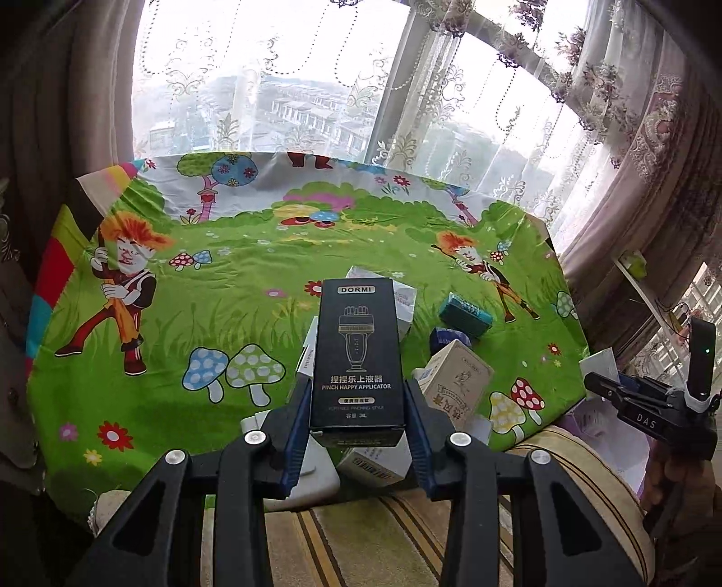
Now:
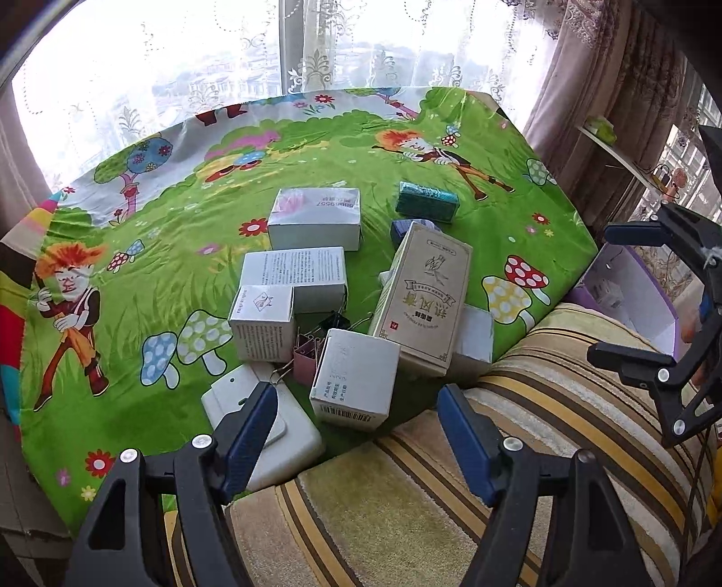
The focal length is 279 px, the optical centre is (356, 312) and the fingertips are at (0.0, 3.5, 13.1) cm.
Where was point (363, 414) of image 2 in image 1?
[384, 472]
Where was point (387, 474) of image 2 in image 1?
[387, 524]
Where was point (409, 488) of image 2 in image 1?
[402, 539]
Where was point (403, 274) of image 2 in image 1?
[437, 379]
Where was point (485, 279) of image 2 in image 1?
[493, 394]
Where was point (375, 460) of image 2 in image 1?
[378, 512]
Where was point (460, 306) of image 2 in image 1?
[471, 414]
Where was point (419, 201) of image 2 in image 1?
[461, 315]
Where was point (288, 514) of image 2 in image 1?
[302, 537]
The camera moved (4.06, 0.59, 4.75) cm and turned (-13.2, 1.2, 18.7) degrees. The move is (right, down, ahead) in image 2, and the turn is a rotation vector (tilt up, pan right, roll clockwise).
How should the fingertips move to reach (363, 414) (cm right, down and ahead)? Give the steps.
Same point in image 1: (384, 472)
Lens distortion: too large to triangulate
Depth ≈ 12.9 cm
Right of the camera ≈ 0.4 cm
Down from the camera ≈ 5.0 cm
From the fingertips = (right, down, depth) - fingertips = (0.4, 5.0, 12.9) - (0.0, 3.5, 13.1) = (0.4, 1.5, -0.2) cm
Is that point where the fingertips would close? maybe
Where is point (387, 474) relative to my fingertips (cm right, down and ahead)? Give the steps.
Same point in image 1: (387, 524)
Lens distortion: too large to triangulate
Depth ≈ 12.9 cm
Right of the camera ≈ 1.7 cm
Down from the camera ≈ 8.6 cm
From the fingertips = (right, down, depth) - fingertips = (1.7, 8.6, 12.9) - (0.0, 3.5, 13.1) = (1.7, 5.1, -0.2) cm
Is that point where the fingertips would close? no
